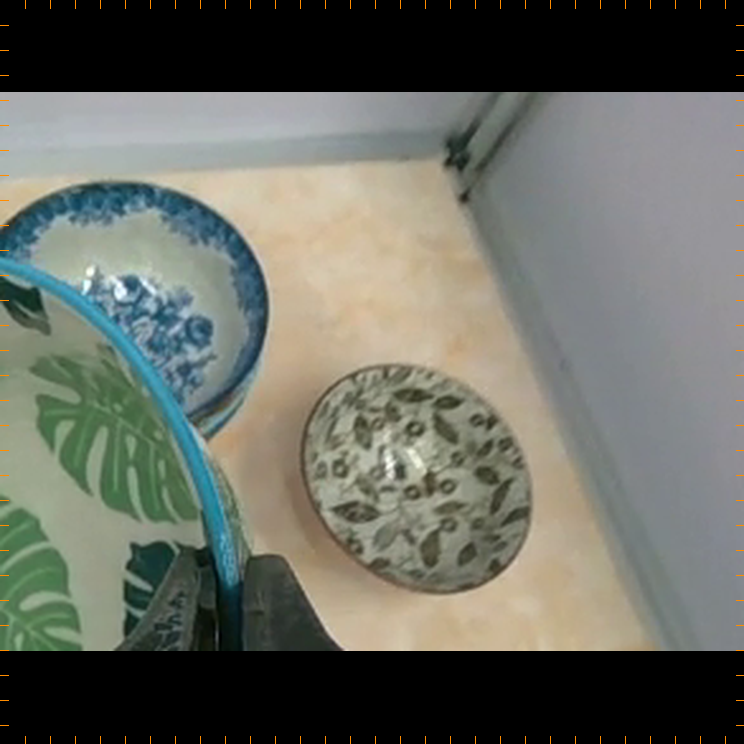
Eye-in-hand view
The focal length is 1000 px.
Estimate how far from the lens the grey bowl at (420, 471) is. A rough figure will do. About 52 cm.
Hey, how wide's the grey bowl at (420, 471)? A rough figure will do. About 12 cm.
